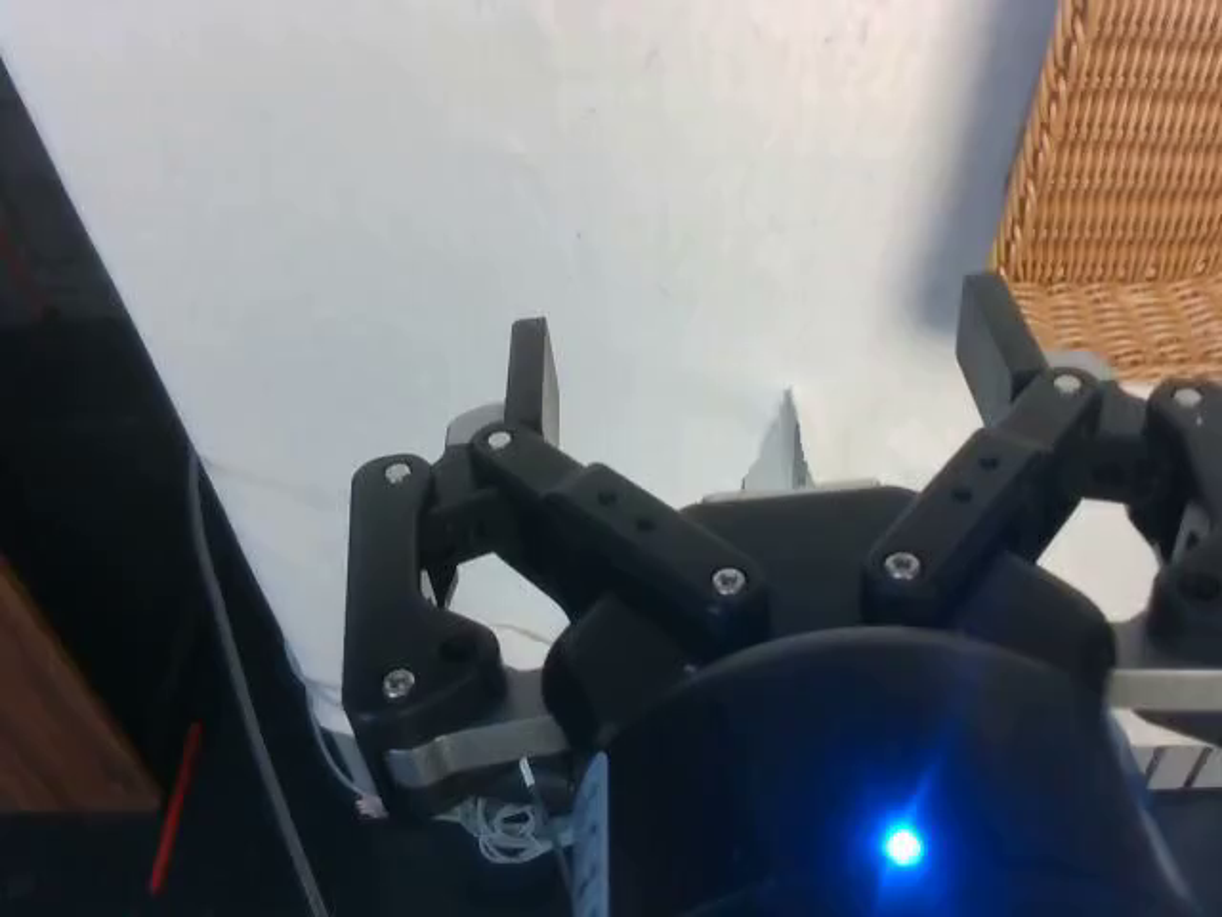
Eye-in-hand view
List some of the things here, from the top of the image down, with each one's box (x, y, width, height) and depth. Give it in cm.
wicker basket: [991, 0, 231, 380], 60.3 cm
brown wooden board: [0, 560, 158, 252], 102.9 cm
red stick: [147, 722, 55, 174], 120.3 cm

